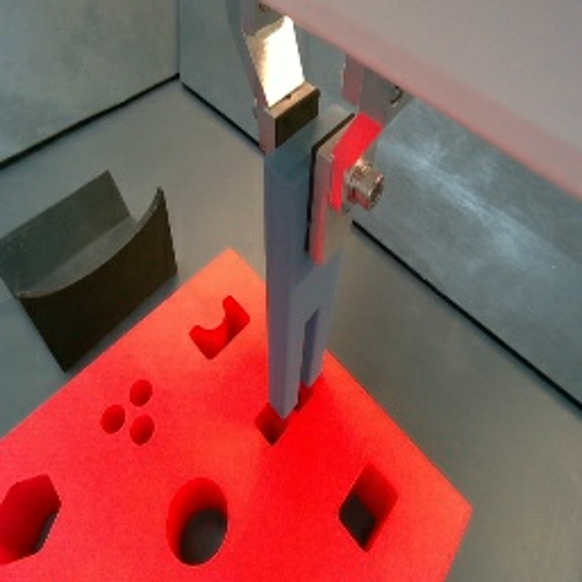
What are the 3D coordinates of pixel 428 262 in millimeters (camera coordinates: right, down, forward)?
(148, -24, 365)

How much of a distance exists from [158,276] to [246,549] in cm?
20.5

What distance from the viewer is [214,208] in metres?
0.396

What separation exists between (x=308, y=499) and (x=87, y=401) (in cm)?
14.9

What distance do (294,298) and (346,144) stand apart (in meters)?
0.067

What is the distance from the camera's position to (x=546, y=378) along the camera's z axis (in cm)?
32.5

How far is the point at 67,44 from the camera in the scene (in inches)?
16.87

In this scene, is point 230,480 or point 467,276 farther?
point 467,276

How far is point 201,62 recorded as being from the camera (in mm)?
482

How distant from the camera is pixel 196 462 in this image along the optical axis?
0.712 ft

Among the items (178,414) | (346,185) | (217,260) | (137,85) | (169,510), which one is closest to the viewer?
(346,185)

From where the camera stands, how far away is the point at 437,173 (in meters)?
0.364

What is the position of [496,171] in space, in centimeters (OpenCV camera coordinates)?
(20.6, -8.9, 34.2)

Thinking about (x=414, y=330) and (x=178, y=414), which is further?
(x=414, y=330)

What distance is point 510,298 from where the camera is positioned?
33.2 cm

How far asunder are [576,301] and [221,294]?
12.13 inches

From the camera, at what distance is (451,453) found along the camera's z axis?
284mm

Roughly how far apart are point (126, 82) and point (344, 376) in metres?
0.431

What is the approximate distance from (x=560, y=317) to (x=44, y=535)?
42.4cm

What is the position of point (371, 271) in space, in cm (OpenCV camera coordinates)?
(9.1, -1.7, 37.0)

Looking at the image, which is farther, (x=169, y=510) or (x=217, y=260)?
(x=217, y=260)

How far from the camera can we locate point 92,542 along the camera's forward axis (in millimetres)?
192

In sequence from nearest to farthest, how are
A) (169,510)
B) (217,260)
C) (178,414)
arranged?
1. (169,510)
2. (178,414)
3. (217,260)
